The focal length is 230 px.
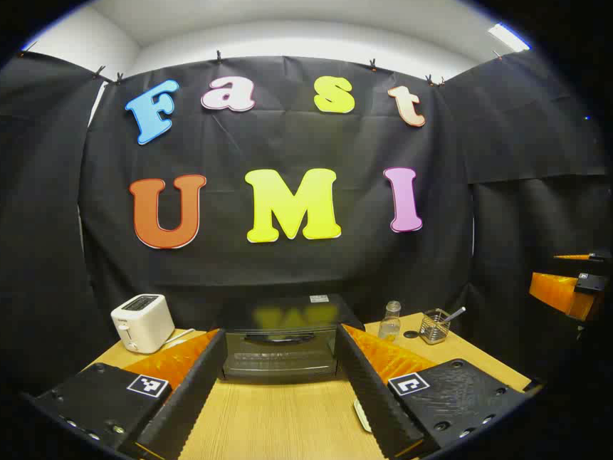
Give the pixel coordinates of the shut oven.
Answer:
(280, 347)

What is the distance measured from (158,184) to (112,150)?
0.302 m

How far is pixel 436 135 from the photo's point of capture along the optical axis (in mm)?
874

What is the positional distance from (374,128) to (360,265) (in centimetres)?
64.3

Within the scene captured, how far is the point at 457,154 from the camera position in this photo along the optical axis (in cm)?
88.8

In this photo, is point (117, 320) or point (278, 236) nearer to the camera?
point (117, 320)

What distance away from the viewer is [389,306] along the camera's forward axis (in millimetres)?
510

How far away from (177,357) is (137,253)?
2.588 feet

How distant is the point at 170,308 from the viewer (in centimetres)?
67.7

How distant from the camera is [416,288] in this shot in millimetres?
846

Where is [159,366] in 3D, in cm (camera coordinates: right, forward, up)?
(-7.0, 7.5, -7.7)

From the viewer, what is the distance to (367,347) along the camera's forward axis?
111 millimetres

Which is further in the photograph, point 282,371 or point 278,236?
point 278,236

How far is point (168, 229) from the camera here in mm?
701

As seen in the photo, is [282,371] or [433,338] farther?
[433,338]

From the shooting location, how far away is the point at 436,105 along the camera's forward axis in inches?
34.22

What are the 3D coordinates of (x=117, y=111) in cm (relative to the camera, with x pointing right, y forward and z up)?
(-82.0, 60.8, 61.9)

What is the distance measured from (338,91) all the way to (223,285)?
40.21 inches
